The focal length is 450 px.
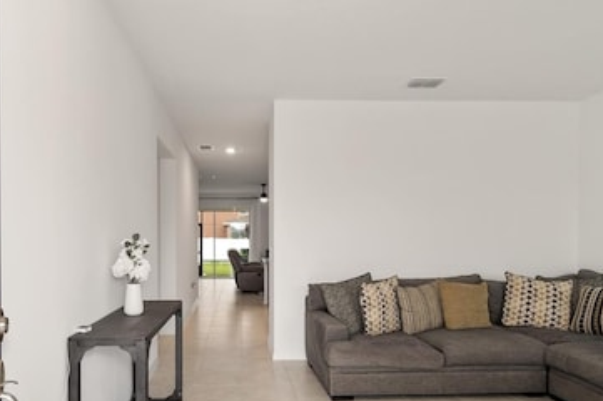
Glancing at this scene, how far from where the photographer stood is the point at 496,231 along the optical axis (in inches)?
194

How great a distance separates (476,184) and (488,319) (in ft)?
4.66

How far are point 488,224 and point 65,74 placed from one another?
14.0ft

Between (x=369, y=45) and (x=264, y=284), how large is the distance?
6899 millimetres

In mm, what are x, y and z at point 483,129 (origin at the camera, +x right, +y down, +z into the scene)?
(1845, -701, 5020)

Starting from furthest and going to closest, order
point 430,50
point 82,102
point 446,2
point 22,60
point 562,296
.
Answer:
point 562,296 → point 430,50 → point 446,2 → point 82,102 → point 22,60

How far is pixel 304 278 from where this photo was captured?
4.60 m

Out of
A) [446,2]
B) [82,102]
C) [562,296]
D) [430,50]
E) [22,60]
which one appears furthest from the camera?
[562,296]

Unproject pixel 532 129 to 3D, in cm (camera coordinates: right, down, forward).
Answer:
(234, -70, 507)

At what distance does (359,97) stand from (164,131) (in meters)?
2.06

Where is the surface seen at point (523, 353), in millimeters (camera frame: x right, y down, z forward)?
(1770, 1257, 3761)

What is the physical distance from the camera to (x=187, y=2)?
2.72 metres

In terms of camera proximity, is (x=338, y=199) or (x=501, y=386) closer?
(x=501, y=386)

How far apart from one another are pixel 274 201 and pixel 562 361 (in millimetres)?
2784

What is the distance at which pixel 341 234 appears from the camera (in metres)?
4.69

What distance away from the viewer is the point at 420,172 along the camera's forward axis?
4886 millimetres

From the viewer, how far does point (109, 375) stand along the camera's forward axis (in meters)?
2.59

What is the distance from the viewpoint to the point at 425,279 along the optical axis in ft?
15.1

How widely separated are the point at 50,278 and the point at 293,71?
8.89 ft

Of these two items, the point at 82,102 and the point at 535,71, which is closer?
the point at 82,102

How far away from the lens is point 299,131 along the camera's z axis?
15.5ft

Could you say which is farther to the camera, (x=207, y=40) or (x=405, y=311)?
(x=405, y=311)

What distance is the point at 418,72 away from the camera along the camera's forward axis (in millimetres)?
4106
